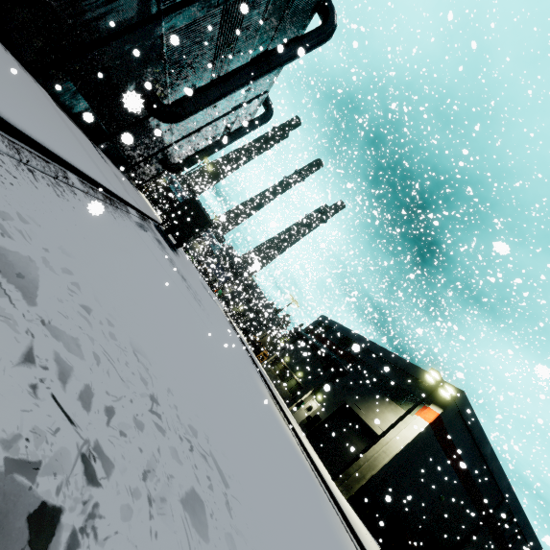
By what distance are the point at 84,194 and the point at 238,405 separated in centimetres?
633

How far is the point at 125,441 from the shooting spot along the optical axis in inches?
94.2

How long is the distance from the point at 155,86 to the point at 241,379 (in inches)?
599

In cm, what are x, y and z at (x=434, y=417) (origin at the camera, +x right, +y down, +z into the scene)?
(1100, 983, 2120)

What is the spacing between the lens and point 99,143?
58.7ft

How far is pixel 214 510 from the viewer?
3013 millimetres

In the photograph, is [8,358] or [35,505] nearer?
[35,505]

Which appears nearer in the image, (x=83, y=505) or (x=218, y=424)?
(x=83, y=505)

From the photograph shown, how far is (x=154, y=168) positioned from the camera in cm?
3066

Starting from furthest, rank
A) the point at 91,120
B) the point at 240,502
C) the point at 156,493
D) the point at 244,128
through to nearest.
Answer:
the point at 244,128 > the point at 91,120 > the point at 240,502 > the point at 156,493

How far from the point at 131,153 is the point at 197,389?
22.9 metres

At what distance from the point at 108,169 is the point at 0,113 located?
12452 mm

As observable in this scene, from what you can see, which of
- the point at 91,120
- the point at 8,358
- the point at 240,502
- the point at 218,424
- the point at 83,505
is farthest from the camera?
the point at 91,120

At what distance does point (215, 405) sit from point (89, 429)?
3.83m

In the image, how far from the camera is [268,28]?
57.1 feet

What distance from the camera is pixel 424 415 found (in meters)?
21.7

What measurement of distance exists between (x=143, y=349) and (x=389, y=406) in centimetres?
2473

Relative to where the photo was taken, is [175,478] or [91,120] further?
[91,120]

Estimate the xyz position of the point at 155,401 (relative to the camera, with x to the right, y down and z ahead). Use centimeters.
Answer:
(-130, 139, 338)

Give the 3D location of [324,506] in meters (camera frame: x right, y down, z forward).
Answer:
(1.75, 8.10, 10.79)

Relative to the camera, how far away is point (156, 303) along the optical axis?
6704 mm

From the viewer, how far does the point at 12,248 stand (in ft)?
8.88

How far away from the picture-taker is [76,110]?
1385 centimetres
